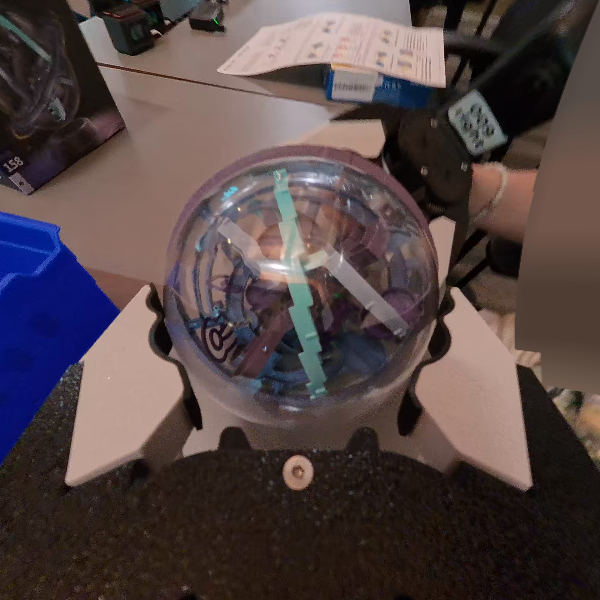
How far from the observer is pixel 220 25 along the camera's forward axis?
0.586 metres

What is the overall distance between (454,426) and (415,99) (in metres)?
0.604

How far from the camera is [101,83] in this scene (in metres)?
0.323

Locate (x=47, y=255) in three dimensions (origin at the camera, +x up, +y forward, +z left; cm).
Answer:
(3.0, 17.1, 17.2)

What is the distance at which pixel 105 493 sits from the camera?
50 millimetres

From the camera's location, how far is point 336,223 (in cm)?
11.2

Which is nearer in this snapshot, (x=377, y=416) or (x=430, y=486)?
(x=430, y=486)

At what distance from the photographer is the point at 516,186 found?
270 mm

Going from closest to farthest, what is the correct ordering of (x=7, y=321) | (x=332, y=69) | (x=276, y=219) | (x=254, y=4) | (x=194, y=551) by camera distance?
(x=194, y=551)
(x=276, y=219)
(x=7, y=321)
(x=332, y=69)
(x=254, y=4)

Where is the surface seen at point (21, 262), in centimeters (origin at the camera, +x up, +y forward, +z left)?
(2.8, 18.9, 20.9)

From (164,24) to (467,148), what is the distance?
2.486 ft

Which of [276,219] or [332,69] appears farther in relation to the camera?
[332,69]

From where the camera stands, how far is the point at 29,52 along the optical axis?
0.253 meters

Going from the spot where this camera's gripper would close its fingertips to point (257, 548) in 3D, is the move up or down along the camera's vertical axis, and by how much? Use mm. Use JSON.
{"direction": "down", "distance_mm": 55}

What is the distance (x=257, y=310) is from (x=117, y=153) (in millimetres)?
387

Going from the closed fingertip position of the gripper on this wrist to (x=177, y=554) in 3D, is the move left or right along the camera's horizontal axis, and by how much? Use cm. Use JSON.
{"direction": "left", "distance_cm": 2.0}

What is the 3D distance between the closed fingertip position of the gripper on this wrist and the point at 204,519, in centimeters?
12.2

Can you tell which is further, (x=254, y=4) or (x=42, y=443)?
(x=254, y=4)

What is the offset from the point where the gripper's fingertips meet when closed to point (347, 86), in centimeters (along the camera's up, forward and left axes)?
(37.3, 30.4, -8.6)

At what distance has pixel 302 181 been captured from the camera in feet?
0.385

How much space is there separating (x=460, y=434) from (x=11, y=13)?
461mm

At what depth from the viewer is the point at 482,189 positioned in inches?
9.65

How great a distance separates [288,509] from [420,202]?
206 millimetres

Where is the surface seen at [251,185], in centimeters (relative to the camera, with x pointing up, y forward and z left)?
(5.3, 11.7, 2.3)

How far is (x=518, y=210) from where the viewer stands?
0.282 meters

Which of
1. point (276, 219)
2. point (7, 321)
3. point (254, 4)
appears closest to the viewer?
point (276, 219)
